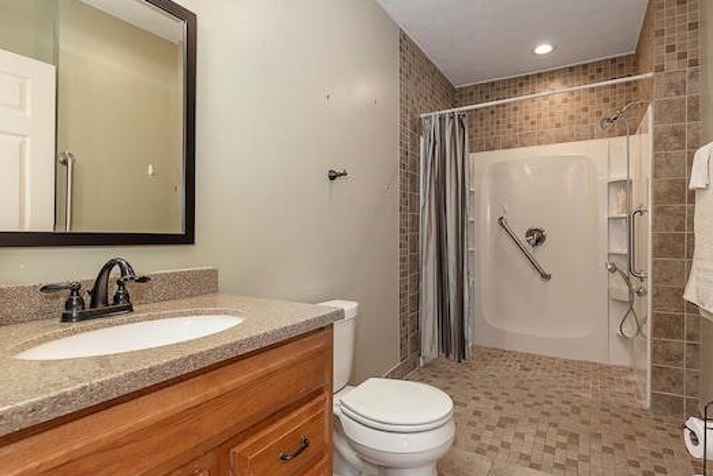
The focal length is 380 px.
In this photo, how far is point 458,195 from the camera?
2605 millimetres

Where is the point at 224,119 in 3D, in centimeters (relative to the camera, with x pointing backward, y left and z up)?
(-138, 46, 42)

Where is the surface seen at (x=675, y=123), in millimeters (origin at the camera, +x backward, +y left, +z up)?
(-1906, -1728, 619)

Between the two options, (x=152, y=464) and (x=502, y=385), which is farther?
(x=502, y=385)

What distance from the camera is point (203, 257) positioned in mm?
1336

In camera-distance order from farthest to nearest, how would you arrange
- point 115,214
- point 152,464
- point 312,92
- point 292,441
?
point 312,92
point 115,214
point 292,441
point 152,464

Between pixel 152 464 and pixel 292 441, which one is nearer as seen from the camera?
pixel 152 464

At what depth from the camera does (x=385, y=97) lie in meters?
2.38

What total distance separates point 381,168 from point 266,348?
1.66 m

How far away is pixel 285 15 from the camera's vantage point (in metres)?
1.63

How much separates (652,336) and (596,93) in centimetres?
197

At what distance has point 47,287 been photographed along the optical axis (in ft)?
3.05

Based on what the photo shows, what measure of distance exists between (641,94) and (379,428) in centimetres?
271

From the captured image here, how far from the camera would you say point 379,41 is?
232 centimetres

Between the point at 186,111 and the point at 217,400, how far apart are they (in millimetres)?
918

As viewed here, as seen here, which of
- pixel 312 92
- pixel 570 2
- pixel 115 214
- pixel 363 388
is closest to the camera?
pixel 115 214

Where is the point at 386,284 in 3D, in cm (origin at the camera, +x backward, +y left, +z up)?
(-239, -20, -29)

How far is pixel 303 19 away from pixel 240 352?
1.55 m

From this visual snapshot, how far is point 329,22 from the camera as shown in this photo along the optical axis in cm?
190

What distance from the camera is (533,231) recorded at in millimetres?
3152

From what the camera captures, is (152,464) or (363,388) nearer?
(152,464)

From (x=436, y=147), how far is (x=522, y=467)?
6.30 feet

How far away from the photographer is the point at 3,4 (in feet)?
3.08
